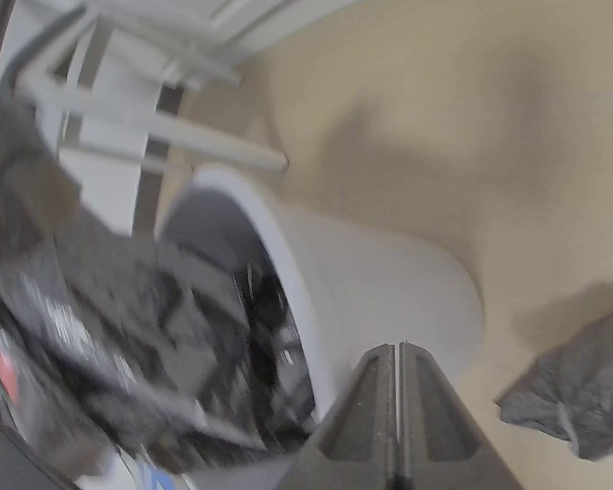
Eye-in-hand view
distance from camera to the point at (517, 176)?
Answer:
224 millimetres
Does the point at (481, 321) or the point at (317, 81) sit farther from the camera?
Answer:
The point at (317, 81)
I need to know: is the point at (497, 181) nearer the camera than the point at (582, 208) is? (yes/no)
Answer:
No
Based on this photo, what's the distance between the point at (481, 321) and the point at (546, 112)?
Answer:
223 millimetres
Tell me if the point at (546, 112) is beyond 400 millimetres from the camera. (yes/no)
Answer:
No
